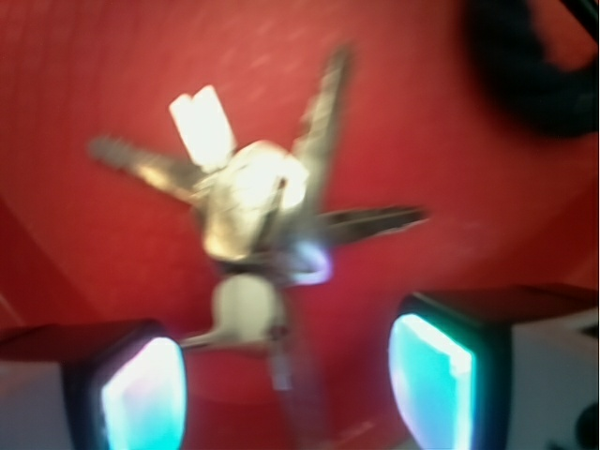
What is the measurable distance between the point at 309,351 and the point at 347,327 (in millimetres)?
14

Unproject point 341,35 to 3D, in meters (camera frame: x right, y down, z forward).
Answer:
(0.015, -0.050, 0.078)

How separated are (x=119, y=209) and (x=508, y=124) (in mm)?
112

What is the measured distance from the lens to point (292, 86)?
0.08 m

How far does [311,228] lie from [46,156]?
75 millimetres

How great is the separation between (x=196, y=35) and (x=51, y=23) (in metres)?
0.04

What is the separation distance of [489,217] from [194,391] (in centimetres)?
10.4

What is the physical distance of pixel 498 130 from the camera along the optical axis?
84 millimetres

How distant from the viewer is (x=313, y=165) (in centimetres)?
8.0

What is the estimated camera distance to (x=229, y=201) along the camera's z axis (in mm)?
77

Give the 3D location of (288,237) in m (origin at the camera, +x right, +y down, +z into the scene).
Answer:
(0.001, 0.002, 0.077)

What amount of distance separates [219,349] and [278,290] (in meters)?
0.03

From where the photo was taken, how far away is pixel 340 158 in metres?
0.08

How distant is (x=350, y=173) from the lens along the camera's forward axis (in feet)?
0.28

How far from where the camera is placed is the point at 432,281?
0.09 meters

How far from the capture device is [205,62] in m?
0.08

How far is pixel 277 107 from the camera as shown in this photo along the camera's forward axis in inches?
3.15

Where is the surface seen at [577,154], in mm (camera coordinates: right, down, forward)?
(90, -23, 86)
